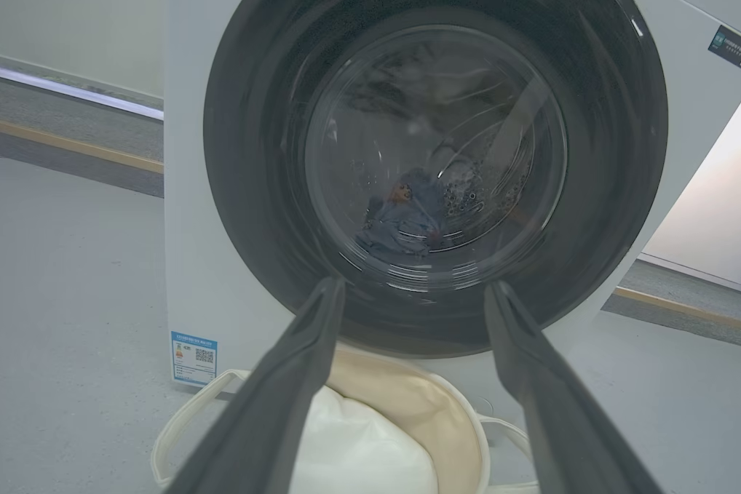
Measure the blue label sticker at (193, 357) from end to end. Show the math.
Physical span ≈ 7.5 cm
Edge pixels: (171, 357), (216, 359)
Apparent span = √((216 - 171)² + (359 - 357)²) = 45 px
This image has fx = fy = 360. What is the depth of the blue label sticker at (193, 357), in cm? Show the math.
Depth = focal length × physical span / apparent span = 360 × 7.5 / 45 = 60.0 cm
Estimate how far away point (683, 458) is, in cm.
81.4
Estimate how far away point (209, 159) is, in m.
0.38
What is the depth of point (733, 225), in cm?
149.5
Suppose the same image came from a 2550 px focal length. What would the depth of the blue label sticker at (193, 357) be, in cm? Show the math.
Depth = focal length × physical span / apparent span = 2550 × 7.5 / 45 = 425.0 cm
